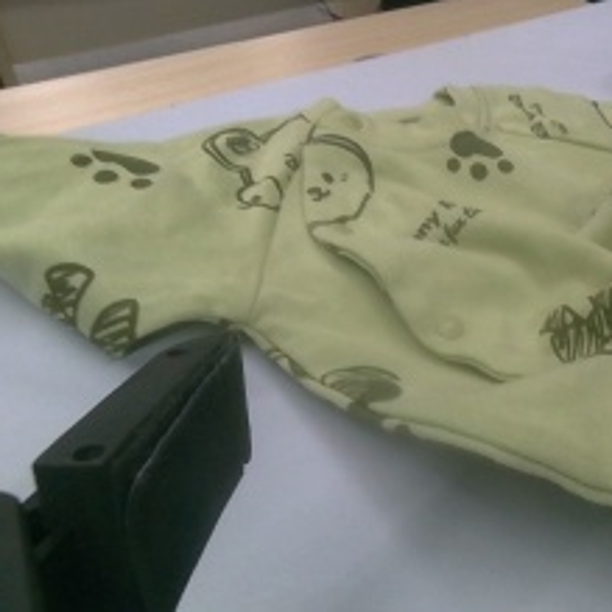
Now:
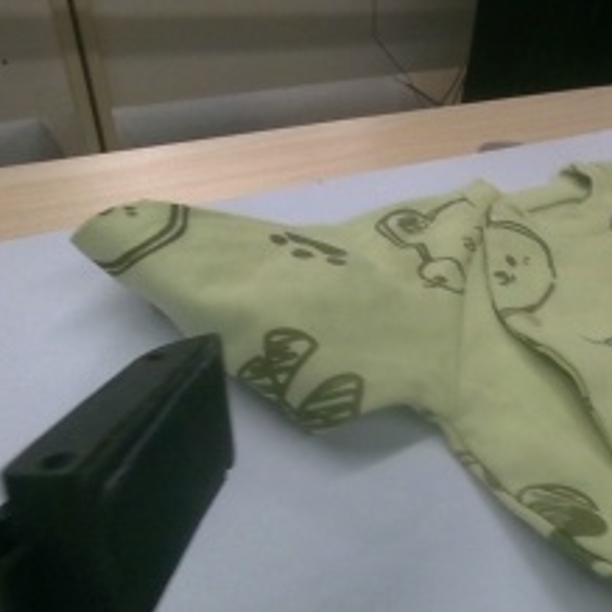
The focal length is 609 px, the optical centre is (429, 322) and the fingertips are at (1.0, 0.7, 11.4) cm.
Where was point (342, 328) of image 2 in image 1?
[129, 256]
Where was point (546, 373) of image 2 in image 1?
[351, 272]
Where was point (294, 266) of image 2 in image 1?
[90, 196]
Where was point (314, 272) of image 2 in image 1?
[111, 201]
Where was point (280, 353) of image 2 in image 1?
[62, 289]
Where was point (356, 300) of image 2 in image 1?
[152, 226]
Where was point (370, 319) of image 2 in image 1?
[165, 244]
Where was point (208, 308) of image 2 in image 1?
out of view
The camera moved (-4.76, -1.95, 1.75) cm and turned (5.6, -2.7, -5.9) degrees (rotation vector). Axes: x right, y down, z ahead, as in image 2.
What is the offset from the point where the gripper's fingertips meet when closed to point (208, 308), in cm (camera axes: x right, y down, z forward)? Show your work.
Match in image 1: out of view, so can't triangulate
Estimated depth ≈ 18.0 cm
Right of the camera = (x - centre x) × depth / focal length = (208 - 429) × 18.0 / 609 = -6.5 cm
Down from the camera = (y - centre y) × depth / focal length = (308 - 322) × 18.0 / 609 = -0.4 cm
From the fingertips = (right, down, depth) - fingertips = (-6.5, -0.4, 18.0) - (1.0, 0.7, 11.4) = (-7.5, -1.1, 6.6) cm
Between the fingers? no
